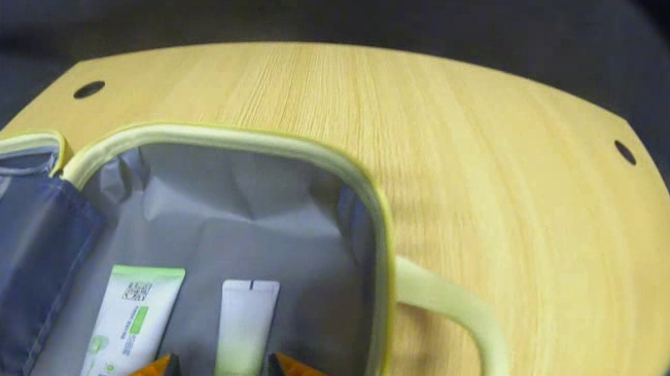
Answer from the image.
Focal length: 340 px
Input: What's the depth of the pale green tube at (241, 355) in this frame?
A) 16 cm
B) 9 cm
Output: A)
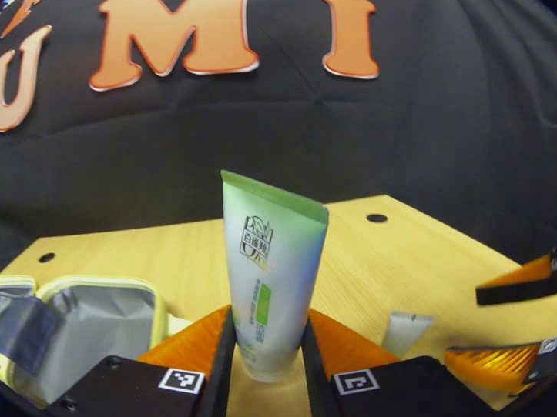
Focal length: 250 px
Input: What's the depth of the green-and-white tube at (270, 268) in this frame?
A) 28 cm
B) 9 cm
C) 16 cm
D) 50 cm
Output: B)
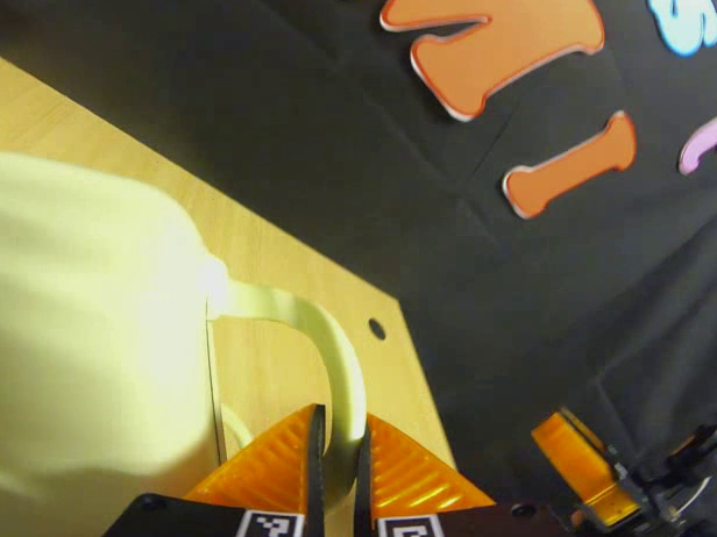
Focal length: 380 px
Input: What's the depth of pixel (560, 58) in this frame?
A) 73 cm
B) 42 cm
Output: B)
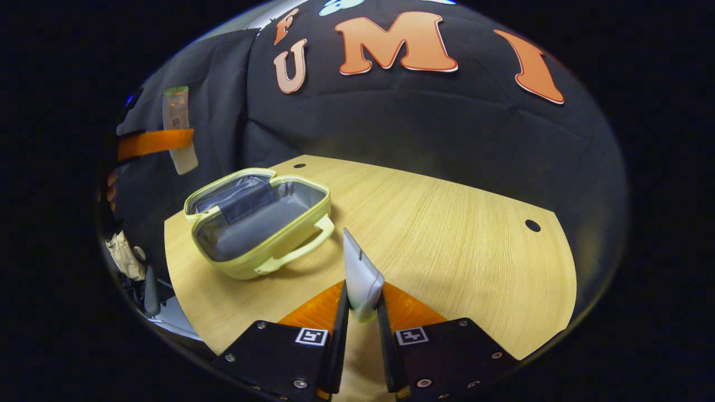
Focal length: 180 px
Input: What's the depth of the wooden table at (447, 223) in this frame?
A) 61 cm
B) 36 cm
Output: B)
